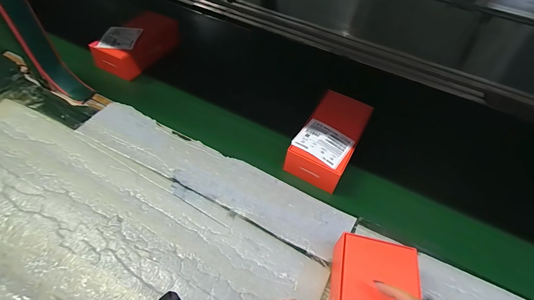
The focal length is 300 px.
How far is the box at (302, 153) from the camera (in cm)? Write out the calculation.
Endpoints: (347, 96), (305, 181)
True span ≈ 16.8 cm
Span in pixels = √((347 − 305)² + (181 − 96)²) = 95 px
Depth = focal length × true span / span in pixels = 300 × 16.8 / 95 = 53.1 cm
